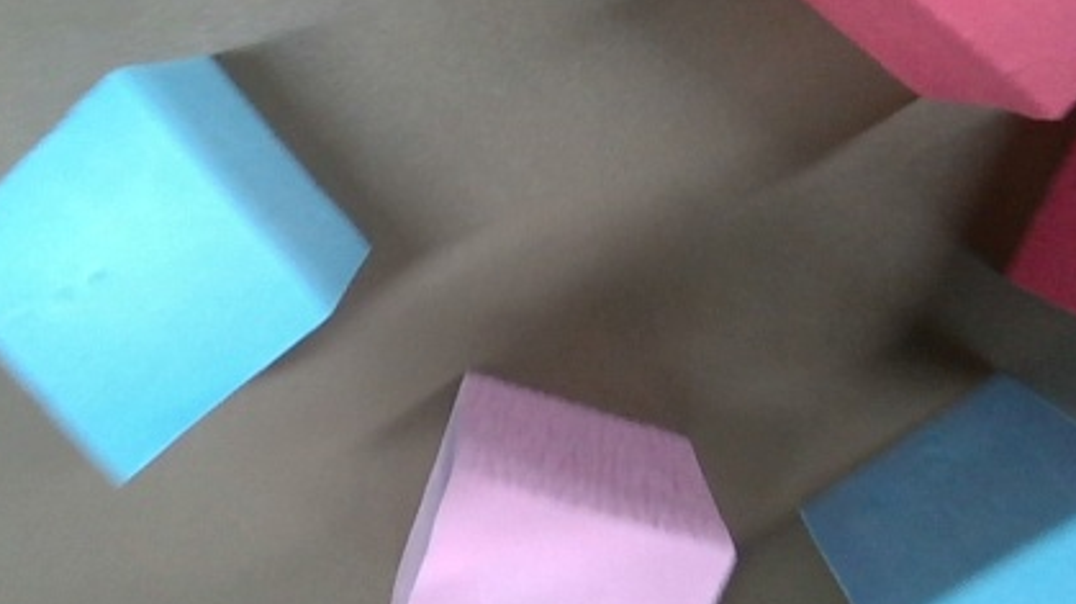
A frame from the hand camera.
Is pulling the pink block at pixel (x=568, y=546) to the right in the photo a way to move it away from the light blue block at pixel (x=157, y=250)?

Yes

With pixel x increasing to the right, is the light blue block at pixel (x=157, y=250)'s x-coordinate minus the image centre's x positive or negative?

Negative

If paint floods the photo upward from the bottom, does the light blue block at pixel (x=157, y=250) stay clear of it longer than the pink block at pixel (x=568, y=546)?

Yes

